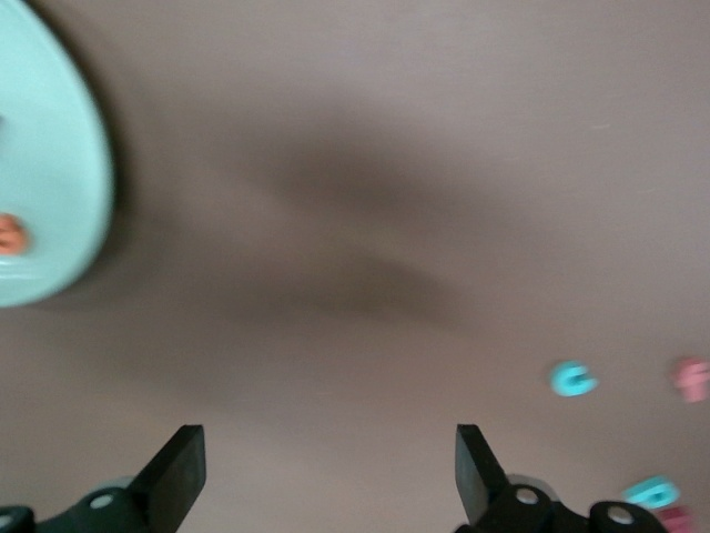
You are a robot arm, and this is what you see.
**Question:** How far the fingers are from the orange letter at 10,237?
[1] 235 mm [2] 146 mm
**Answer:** 1

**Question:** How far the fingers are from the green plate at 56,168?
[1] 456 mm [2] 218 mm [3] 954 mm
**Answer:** 2

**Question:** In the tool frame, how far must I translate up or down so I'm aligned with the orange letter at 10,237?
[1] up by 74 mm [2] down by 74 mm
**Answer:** 1

